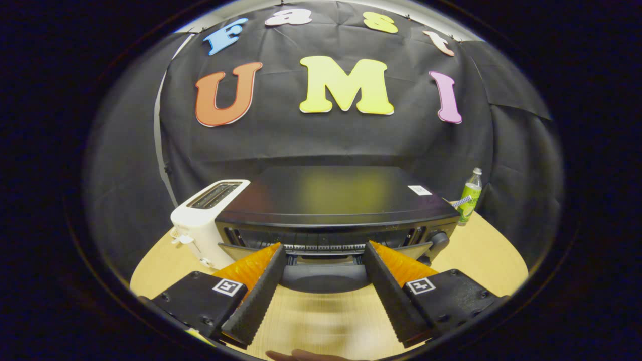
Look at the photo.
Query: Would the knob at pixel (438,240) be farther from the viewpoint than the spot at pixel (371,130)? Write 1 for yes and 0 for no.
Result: 0
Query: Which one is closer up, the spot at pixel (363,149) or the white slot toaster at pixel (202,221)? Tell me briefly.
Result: The white slot toaster at pixel (202,221) is nearer the lens.
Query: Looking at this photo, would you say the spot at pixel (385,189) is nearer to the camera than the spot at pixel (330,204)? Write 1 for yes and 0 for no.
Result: 0
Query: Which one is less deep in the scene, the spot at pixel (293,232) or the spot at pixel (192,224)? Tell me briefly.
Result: The spot at pixel (293,232) sits closer.
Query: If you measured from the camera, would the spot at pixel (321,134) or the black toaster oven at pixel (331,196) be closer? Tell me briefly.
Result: That's the black toaster oven at pixel (331,196).
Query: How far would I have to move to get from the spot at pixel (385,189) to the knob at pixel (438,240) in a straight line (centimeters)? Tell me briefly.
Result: Best guess: 12 centimeters.
